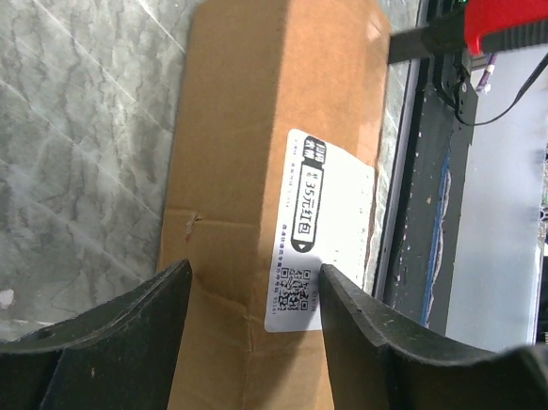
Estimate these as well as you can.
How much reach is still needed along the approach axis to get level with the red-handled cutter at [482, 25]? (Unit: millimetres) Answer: 84 mm.
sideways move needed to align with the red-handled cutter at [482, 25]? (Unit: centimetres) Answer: Right: 9.6 cm.
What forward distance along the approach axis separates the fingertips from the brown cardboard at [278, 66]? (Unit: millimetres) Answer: 48 mm.
